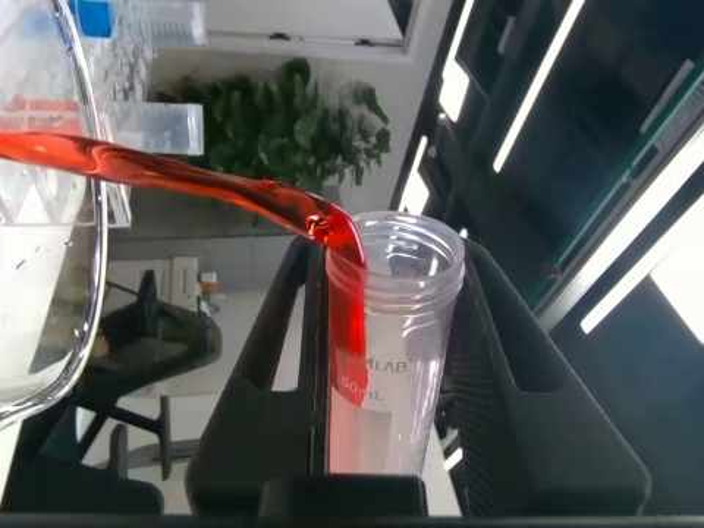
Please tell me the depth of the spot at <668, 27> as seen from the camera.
It's 2.65 m away.
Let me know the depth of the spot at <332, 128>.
3.29 m or so.
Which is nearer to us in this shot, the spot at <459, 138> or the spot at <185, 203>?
It looks like the spot at <185, 203> is nearer.
